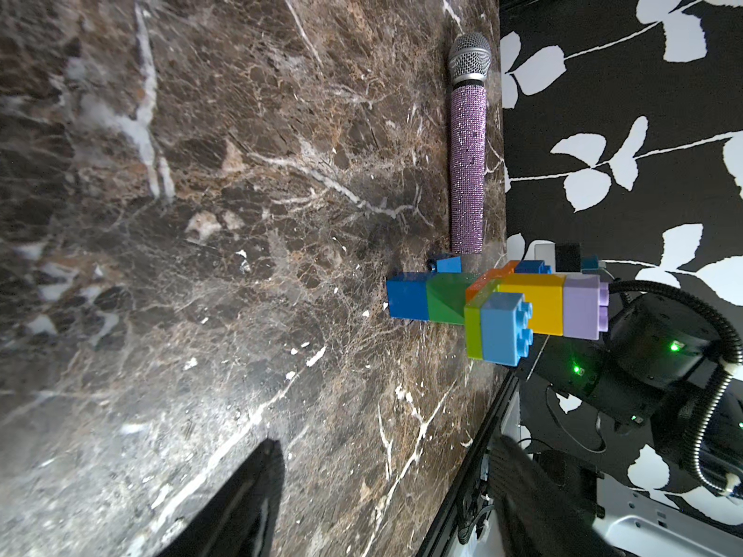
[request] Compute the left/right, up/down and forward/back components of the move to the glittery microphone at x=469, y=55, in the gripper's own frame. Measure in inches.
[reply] right by 3.9in; up by 5.2in; forward by 14.1in
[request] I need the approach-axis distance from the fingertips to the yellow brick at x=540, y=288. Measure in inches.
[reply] 4.6in
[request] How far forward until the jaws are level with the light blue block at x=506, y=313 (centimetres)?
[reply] 8.5cm
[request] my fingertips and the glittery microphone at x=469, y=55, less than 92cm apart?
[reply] yep
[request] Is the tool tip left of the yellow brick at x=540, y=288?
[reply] yep
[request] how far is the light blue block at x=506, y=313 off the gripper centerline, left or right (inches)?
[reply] right by 2.8in
